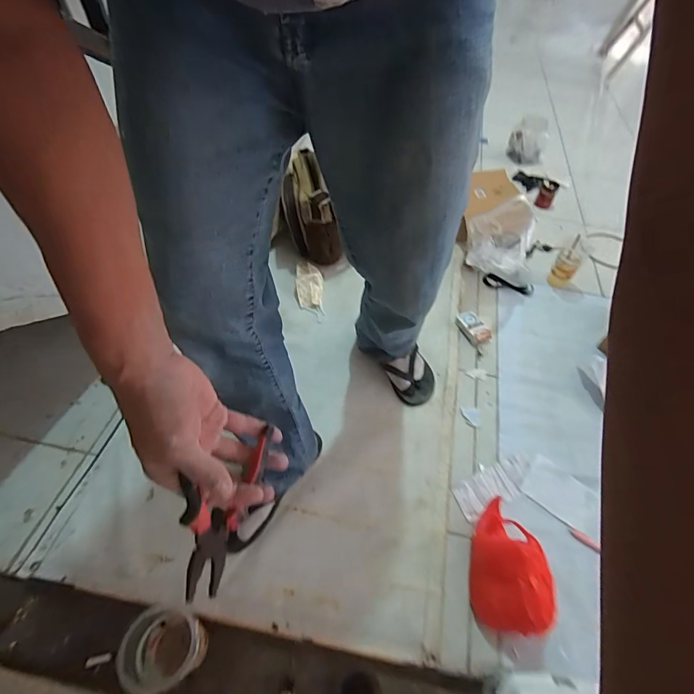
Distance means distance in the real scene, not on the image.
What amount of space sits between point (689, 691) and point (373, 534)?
705mm

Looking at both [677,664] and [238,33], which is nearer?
[677,664]

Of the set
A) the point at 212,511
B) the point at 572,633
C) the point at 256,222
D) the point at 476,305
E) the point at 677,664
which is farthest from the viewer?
the point at 476,305

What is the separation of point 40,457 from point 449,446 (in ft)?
2.80

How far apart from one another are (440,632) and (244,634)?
327mm

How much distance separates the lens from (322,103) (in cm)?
39.4

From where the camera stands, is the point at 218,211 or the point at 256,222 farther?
the point at 256,222

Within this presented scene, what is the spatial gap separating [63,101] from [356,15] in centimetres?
25.3

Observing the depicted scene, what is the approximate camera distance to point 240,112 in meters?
0.40

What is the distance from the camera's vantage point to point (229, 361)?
0.56m

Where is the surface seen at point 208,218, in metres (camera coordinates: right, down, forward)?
(-0.145, -0.137, 0.421)

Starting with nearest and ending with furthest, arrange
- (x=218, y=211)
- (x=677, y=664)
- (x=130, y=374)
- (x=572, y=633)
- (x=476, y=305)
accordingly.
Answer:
(x=677, y=664) < (x=130, y=374) < (x=218, y=211) < (x=572, y=633) < (x=476, y=305)

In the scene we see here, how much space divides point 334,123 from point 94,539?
0.81 meters

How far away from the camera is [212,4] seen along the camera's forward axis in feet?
1.11

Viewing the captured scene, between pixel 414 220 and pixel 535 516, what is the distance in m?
0.66

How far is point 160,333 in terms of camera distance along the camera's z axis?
32.9cm

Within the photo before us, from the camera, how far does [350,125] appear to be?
1.320 feet

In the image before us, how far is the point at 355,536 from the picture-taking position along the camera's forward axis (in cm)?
75.2

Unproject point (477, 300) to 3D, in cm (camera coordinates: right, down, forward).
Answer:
(40.4, -14.3, 114.6)

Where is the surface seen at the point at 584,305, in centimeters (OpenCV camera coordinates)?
(75.4, -13.1, 116.5)

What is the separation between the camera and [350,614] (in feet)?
2.20

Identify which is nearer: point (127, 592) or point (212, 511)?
point (212, 511)

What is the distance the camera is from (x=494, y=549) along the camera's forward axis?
68.7 centimetres
